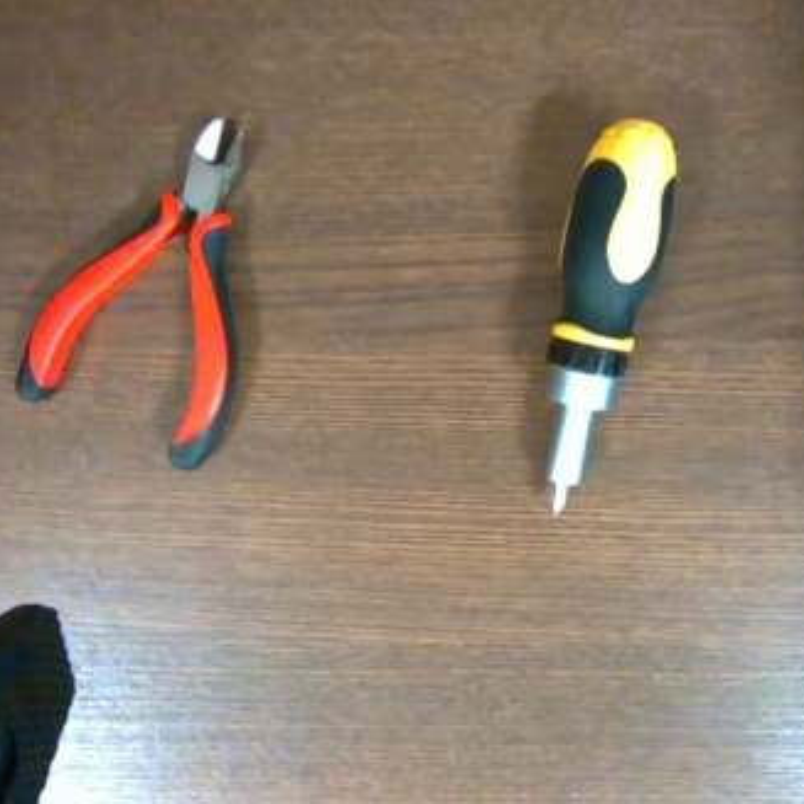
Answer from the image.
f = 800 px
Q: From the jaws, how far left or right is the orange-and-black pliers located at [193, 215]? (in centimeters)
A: 8.1 to the left
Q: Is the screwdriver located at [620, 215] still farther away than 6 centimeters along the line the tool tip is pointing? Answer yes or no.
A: Yes.
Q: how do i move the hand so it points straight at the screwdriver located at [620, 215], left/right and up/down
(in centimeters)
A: 4.9 to the right / 1.0 up
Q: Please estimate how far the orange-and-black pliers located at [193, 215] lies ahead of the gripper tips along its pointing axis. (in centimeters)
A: 17.8
